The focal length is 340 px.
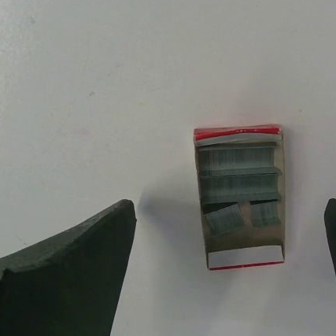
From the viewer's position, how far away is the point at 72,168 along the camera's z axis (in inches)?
6.28

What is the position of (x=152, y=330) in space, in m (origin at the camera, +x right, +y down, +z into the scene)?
(-0.008, 0.089, 0.189)

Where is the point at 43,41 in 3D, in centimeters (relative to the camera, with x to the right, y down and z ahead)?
(-4.7, -4.9, 14.2)

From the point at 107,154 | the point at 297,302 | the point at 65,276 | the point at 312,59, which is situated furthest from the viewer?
the point at 297,302

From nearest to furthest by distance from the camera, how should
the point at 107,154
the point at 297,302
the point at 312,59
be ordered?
the point at 312,59 < the point at 107,154 < the point at 297,302

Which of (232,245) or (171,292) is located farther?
(171,292)

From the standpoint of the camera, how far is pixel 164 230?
0.167 m

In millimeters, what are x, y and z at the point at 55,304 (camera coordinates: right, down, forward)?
(-26, 33, 88)

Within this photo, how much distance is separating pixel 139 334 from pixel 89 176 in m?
0.094

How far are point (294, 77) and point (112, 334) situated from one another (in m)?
0.162

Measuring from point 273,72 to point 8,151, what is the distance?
0.118 m

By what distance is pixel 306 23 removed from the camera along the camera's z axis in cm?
12.9

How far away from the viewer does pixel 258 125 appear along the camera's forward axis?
5.70 inches

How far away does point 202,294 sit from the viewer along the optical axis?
0.179 meters

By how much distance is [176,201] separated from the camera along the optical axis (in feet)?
0.528

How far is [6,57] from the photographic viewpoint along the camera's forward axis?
0.145 meters

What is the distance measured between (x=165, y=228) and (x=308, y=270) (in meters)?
0.079

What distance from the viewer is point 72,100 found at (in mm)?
149

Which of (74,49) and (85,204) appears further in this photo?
(85,204)

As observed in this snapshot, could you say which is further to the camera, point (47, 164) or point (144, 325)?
point (144, 325)

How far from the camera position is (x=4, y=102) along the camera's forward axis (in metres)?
0.152

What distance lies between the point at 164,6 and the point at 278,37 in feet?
0.152

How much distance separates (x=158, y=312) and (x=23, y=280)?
0.124m
